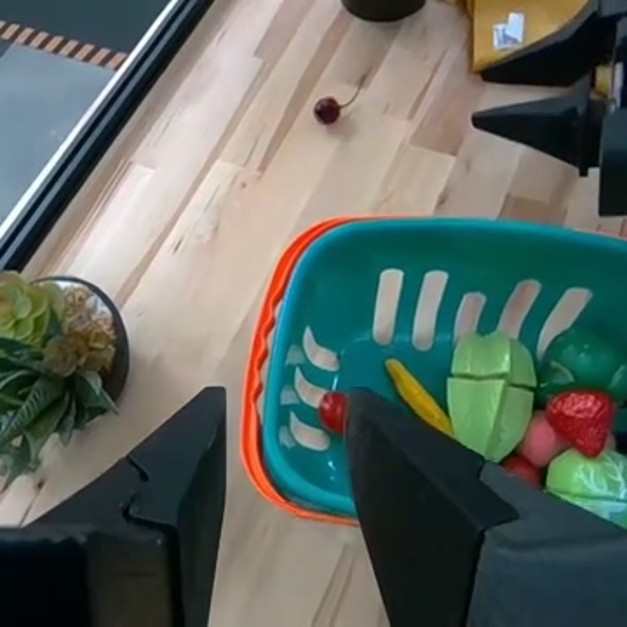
- Where is the red strawberry @ (580, 420) relative to my fingertips, in my own frame, in centimetres?
- right: 16.6 centimetres, down: 9.5 centimetres and forward: 16.2 centimetres
- Along the approach direction, how far must the gripper still advance to reach the yellow strip @ (420, 396), in centimetres?
- 22.1 centimetres
- How far does the yellow strip @ (420, 396) sit to either side of the jaws, in centimetres?
- right: 10.0 centimetres
